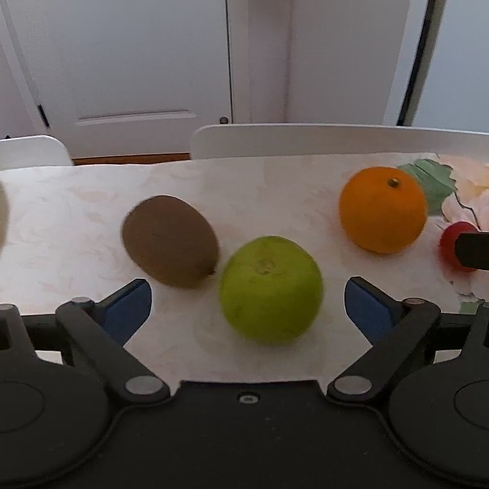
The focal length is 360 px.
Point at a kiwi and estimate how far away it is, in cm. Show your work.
Pixel: (168, 237)
Edges: (143, 270), (200, 214)
Apparent size = √((200 − 143)² + (270 − 214)²) = 80 px
Real size ≈ 4.7 cm
Depth = focal length × real size ÷ apparent size = 360 × 4.7 ÷ 80 = 21.1 cm
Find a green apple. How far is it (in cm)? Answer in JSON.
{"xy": [271, 284], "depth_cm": 15.8}
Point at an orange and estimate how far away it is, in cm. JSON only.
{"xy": [381, 207], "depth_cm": 19.7}
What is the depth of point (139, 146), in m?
1.383
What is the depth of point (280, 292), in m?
0.157
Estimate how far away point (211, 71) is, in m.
1.138
